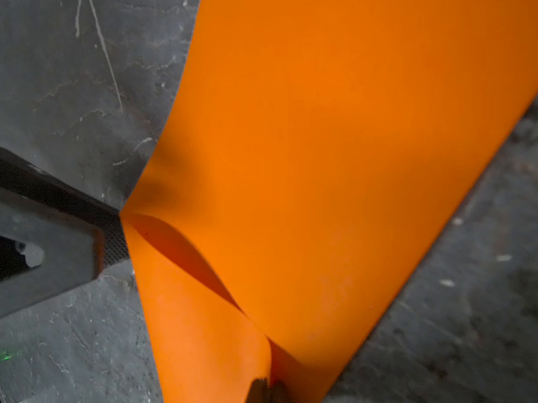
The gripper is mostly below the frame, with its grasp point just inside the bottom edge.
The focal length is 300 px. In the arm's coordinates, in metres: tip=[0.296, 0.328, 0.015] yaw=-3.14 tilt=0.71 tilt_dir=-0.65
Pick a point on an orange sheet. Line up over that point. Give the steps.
Orange sheet: pixel (365, 73)
Where the gripper would land: (270, 390)
Error right in the image ≈ 0.030 m
Error up in the image ≈ 0.086 m
Image right, in the arm's axes = (cos(yaw), sin(yaw)) = (cos(-3.14), sin(-3.14)) = (-1.000, -0.002)
Image up, in the arm's axes = (-sin(yaw), cos(yaw)) = (0.002, -1.000)
Move = error right × image right + error up × image up = 0.030 × (-1.000, -0.002) + 0.086 × (0.002, -1.000) = (-0.030, -0.086) m
Goal = tip + move = (0.296, 0.328) + (-0.030, -0.086) = (0.266, 0.242) m
Distance to move = √((-0.030)² + (-0.086)²) = 0.091 m
Lined up before the move (within 0.02 m)? 0.091 ≥ 0.02, so no
